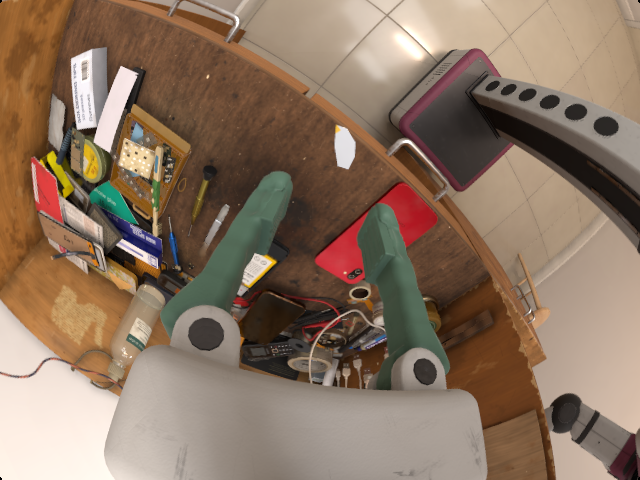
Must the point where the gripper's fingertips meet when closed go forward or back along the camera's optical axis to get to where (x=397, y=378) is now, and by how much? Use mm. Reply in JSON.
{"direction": "back", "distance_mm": 74}

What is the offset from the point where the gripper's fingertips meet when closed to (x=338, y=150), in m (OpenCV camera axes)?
(0.015, -0.073, 0.095)

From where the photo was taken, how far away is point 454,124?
63.7 cm

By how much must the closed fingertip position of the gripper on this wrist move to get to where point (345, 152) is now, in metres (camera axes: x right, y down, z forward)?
(0.022, -0.072, 0.095)

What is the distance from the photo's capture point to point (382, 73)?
2.456ft

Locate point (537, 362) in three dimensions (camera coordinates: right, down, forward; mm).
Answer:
(1093, 616, 736)

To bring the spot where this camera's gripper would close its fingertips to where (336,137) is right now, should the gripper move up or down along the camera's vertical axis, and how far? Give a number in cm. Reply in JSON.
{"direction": "up", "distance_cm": 8.4}

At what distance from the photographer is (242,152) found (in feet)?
0.77

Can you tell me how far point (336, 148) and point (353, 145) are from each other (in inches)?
0.68

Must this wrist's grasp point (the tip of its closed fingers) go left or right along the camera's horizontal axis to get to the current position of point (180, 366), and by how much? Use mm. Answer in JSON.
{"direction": "left", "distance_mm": 30}

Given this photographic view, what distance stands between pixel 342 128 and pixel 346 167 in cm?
4.2

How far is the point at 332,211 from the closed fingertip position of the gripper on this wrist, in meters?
0.14

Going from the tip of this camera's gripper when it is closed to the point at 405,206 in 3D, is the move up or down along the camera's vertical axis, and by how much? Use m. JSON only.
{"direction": "up", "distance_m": 0.021}

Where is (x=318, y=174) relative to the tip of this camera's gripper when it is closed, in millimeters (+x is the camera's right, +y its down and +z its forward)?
(-5, -53, 113)

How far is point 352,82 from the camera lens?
2.571ft

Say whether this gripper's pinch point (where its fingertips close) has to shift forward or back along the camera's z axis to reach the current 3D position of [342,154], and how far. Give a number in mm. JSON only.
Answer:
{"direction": "forward", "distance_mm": 97}

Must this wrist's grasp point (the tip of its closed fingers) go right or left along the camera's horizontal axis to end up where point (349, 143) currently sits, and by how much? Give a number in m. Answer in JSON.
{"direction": "right", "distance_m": 0.025}

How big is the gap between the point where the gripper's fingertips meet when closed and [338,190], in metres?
0.13

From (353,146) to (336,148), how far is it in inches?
0.68

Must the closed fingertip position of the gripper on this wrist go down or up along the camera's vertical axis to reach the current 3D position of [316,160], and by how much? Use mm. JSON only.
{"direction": "up", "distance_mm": 65}
